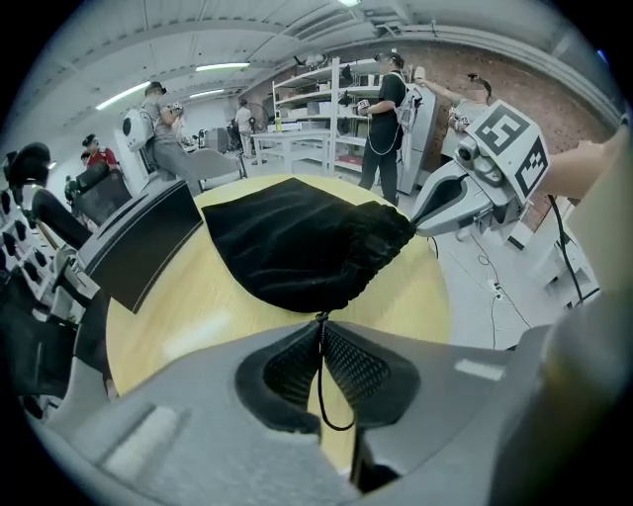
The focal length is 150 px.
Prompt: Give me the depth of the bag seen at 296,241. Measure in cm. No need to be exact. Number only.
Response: 20

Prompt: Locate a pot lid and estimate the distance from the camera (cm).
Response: not in this picture

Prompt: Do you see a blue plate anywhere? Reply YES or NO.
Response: NO

